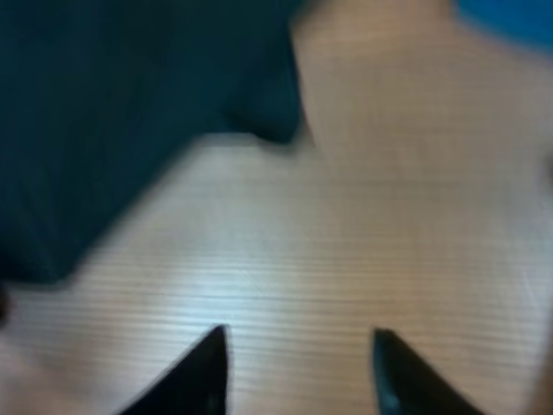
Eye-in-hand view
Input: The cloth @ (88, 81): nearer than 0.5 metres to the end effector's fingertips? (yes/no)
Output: yes
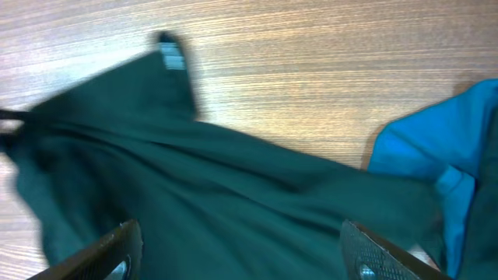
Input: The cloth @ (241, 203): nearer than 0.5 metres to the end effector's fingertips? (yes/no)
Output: yes
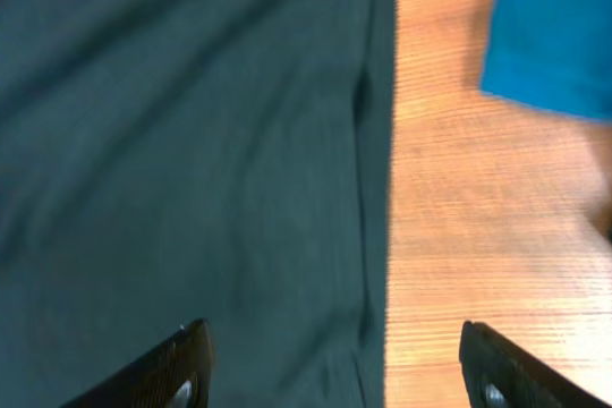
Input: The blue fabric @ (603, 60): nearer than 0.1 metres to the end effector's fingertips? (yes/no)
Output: no
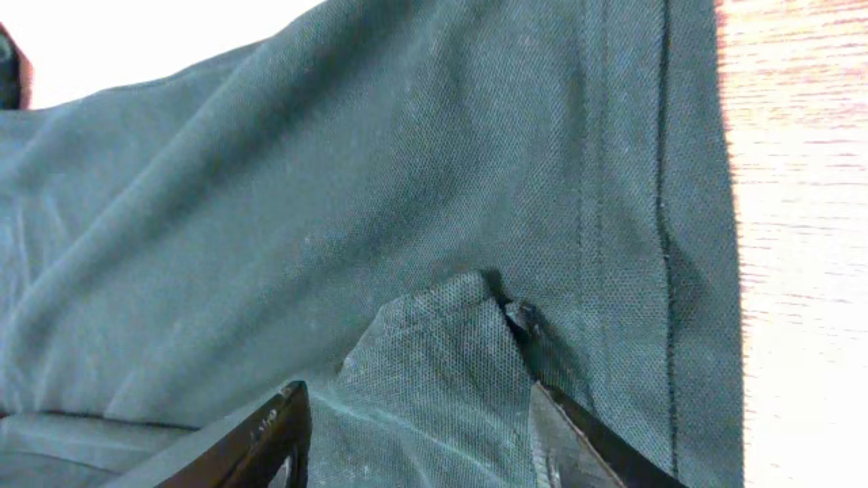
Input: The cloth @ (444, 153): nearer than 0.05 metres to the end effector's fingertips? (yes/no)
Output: no
